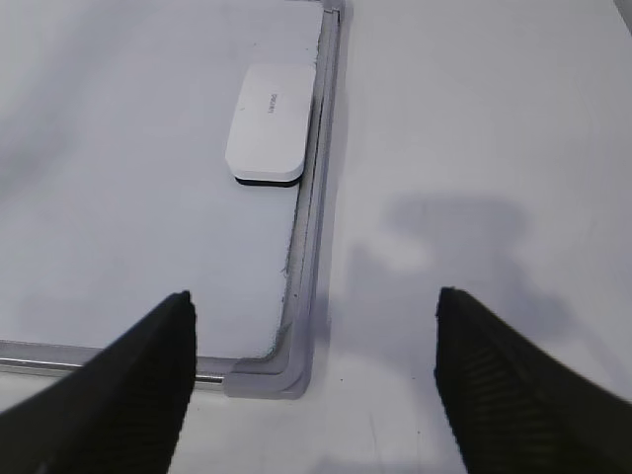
Q1. Find the distance between the spot at (158,315) and the camera. Tell me briefly.
A1. 10 cm or so.

Q2. what is the distance from camera to the spot at (81,49) minus the distance to the spot at (367,207)
Tell me briefly.
A2. Depth difference is 11 cm.

Q3. How far does the spot at (559,216) lie from the point of view of this shot? Tell me briefly.
A3. Its depth is about 38 cm.

Q4. I need to know which of the spot at (174,311) and the spot at (603,195) is farther from the camera. Tell me briefly.
A4. I'd go with the spot at (603,195).

